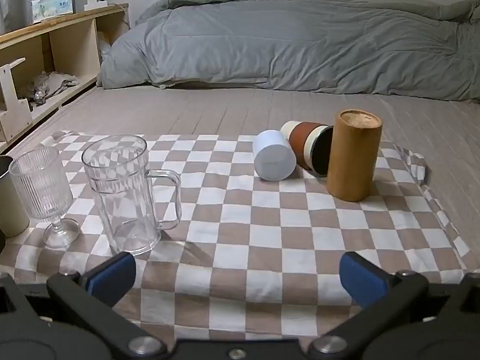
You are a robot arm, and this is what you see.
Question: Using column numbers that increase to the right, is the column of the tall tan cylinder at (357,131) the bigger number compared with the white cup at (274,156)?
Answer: Yes.

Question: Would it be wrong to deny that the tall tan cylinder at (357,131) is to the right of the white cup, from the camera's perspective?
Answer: Yes.

